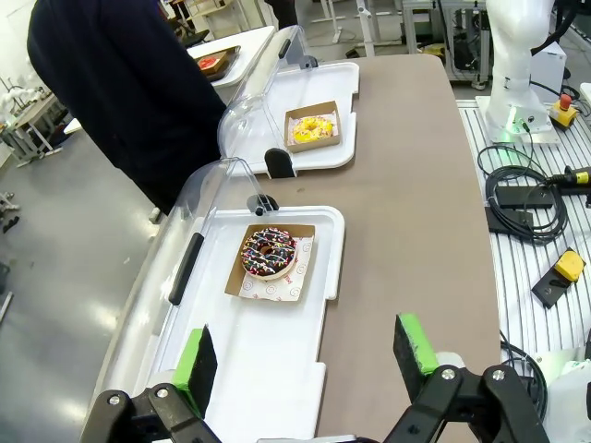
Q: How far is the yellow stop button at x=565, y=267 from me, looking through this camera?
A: About 0.514 m.
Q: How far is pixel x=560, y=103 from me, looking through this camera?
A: About 0.727 m.
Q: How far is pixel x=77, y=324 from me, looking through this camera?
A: About 1.840 m.
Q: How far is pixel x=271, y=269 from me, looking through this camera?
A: About 0.534 m.
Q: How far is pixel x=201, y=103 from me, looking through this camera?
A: About 0.663 m.
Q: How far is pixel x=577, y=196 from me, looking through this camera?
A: About 0.628 m.
